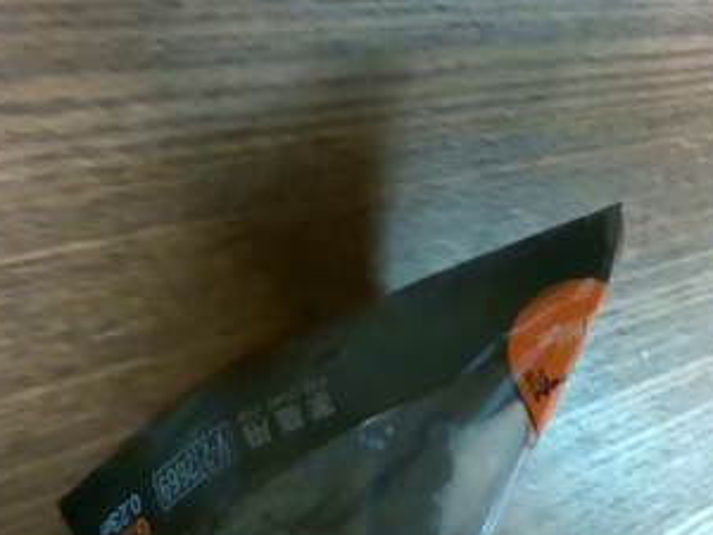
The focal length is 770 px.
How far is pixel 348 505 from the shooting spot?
0.257 feet

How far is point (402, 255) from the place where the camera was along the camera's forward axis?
105 millimetres

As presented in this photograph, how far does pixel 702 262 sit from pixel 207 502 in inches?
4.16

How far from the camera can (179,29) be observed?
0.264ft

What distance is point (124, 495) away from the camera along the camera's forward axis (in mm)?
89

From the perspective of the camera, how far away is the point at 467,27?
0.099 metres

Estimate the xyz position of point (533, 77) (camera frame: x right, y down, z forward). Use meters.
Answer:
(0.025, -0.026, 0.107)

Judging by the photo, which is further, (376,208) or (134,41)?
(376,208)

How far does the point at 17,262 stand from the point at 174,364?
2.1cm

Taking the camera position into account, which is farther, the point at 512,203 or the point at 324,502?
the point at 512,203

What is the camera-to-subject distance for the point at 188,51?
0.268ft

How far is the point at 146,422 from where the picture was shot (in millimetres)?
92

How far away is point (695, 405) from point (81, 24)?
0.466 ft

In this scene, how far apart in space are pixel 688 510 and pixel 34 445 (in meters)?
0.151

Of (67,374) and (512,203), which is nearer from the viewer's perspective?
(67,374)

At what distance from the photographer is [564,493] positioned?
0.477ft

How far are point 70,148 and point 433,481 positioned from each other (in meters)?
0.049

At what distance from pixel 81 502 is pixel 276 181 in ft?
0.144

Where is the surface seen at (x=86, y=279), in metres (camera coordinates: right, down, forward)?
(-0.028, 0.001, 0.083)

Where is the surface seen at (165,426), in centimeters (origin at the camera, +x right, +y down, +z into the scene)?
(-2.3, 1.9, 9.2)

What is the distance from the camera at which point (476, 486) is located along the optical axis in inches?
3.01
